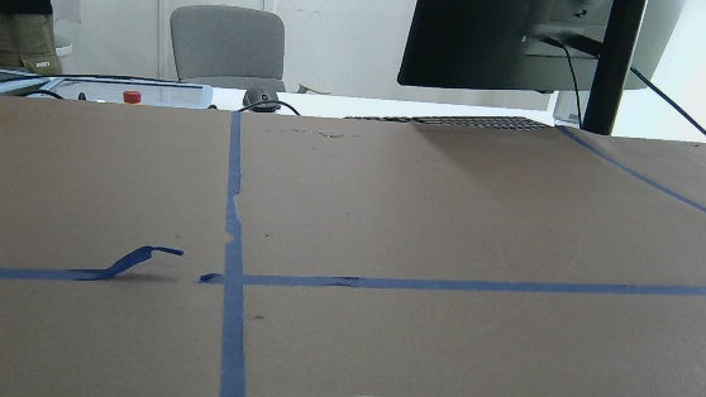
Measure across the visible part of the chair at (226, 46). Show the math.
True size ≈ 42.3 cm
Edge pixels: (172, 44), (283, 49)
Size in the image = √((283 − 172)² + (49 − 44)²) = 111 px
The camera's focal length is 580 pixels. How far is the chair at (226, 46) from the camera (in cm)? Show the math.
Distance = focal length × true size ÷ size in the image = 580 × 42.3 ÷ 111 = 221.0 cm
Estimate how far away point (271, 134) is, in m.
0.60
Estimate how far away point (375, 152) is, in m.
0.58
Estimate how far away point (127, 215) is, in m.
0.38
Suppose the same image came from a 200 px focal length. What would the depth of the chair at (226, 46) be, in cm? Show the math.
Distance = focal length × true size ÷ size in the image = 200 × 42.3 ÷ 111 = 76.2 cm
